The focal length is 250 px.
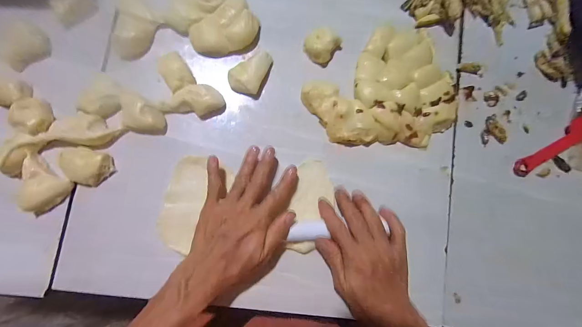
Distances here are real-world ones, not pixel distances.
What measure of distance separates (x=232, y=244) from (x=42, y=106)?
290 millimetres

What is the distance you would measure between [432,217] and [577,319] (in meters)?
0.329

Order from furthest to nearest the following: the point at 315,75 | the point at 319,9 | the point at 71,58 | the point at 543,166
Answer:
the point at 315,75, the point at 319,9, the point at 543,166, the point at 71,58

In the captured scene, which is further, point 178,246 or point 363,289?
point 178,246

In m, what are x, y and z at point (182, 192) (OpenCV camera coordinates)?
(-0.142, 0.038, 0.332)

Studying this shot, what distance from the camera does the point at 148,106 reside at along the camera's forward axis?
319 mm

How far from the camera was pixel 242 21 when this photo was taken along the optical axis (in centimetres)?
34.1

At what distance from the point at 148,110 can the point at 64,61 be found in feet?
0.483

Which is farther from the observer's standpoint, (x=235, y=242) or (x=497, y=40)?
(x=497, y=40)

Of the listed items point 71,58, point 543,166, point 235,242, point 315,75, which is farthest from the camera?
point 315,75

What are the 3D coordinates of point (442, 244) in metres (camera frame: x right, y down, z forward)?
(0.216, 0.115, 0.360)

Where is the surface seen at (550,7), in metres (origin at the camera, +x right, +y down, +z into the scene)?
(0.401, -0.240, 0.391)

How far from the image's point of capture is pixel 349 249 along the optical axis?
11.56 inches

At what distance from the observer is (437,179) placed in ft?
1.211

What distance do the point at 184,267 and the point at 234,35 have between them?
29.4 cm

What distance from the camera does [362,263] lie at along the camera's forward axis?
11.32 inches

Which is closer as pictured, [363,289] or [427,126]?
[363,289]

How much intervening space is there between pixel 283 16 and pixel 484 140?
16.28 inches

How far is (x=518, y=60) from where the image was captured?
0.397 metres

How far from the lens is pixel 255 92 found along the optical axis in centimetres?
34.8

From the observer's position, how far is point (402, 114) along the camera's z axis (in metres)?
0.345

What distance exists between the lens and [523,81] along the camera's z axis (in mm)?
388

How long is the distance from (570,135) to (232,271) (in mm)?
526
